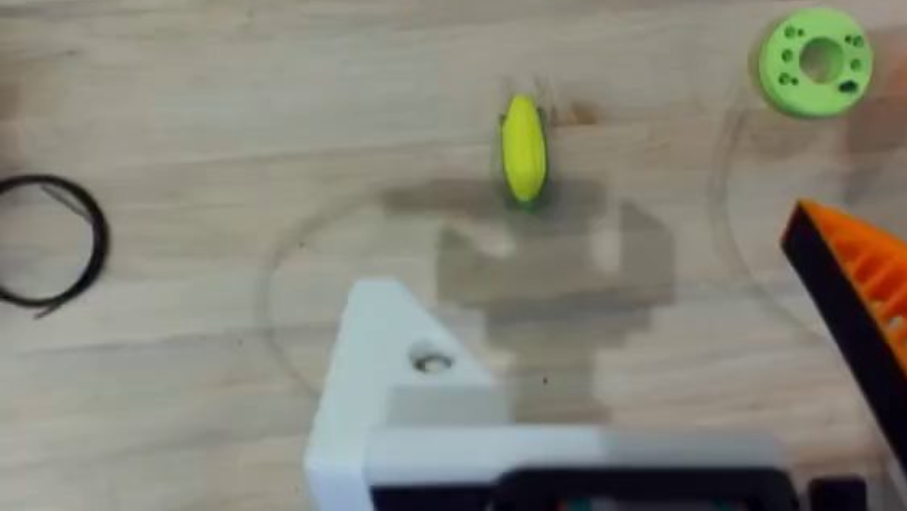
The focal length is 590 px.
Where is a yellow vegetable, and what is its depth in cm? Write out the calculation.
Pixel: (522, 152)
Opposite edges: (501, 151), (548, 151)
Span in the image = 548 - 501 = 47 px
Physical span ≈ 3.7 cm
Distance from the camera = focal length · physical span / span in the image = 590 · 3.7 / 47 = 46.4 cm
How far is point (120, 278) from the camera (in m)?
0.47
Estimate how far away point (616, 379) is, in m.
0.48
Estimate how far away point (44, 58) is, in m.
0.48
